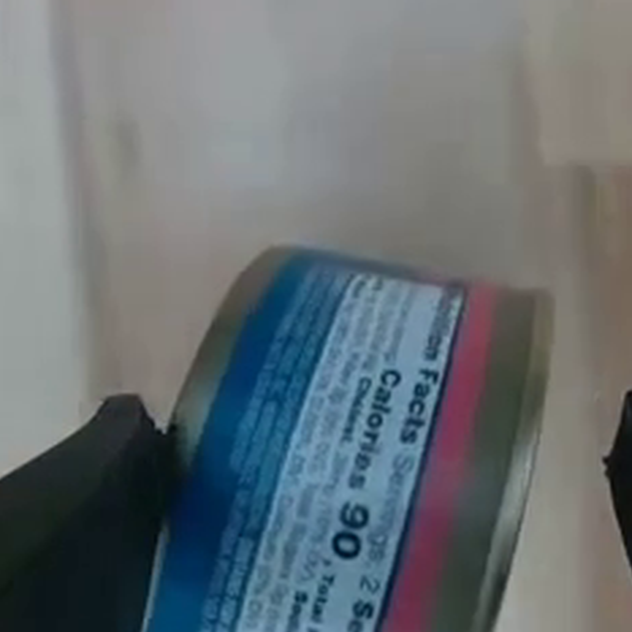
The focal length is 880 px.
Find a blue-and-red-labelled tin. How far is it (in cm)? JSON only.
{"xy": [359, 405], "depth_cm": 10.0}
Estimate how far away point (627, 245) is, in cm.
16.9
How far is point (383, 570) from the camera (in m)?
0.094
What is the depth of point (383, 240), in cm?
17.3
